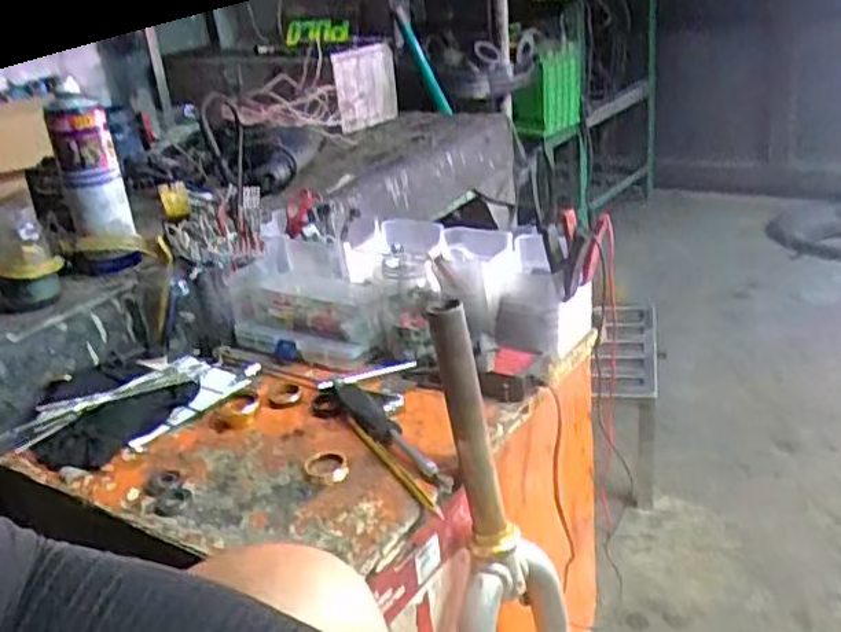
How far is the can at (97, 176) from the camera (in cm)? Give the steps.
Opposite edges: (68, 76), (111, 272)
Physical size ≈ 22.5 cm
Size in pixels = √((111 - 68)² + (272 - 76)²) = 201 px
Focal length ≈ 820 px
Depth = focal length × physical size / size in pixels = 820 × 22.5 / 201 = 91.8 cm
